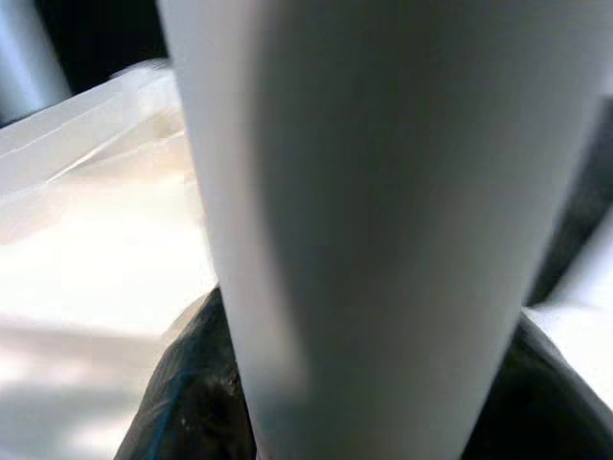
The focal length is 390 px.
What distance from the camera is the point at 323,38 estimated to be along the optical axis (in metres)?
0.04

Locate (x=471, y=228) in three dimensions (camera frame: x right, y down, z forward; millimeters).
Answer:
(20, 0, 48)

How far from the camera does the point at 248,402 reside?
64 mm

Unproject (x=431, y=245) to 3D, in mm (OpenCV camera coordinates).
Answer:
(15, 2, 46)

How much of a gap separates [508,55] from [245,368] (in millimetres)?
58

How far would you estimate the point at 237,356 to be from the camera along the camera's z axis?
6.4 cm

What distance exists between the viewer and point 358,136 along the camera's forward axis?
43 mm

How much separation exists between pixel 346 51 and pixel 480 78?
0.051 feet

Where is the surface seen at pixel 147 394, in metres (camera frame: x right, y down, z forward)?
(-0.024, 0.025, 0.058)

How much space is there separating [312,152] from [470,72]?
0.02 m

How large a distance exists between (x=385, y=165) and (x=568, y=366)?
0.05 m

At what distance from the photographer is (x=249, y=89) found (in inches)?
2.45

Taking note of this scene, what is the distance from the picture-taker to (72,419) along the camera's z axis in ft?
0.40

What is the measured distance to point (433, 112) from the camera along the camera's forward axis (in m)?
0.04

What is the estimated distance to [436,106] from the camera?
0.04 metres

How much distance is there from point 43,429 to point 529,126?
0.15m

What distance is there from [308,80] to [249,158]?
0.068 ft

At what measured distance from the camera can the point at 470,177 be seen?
46 mm
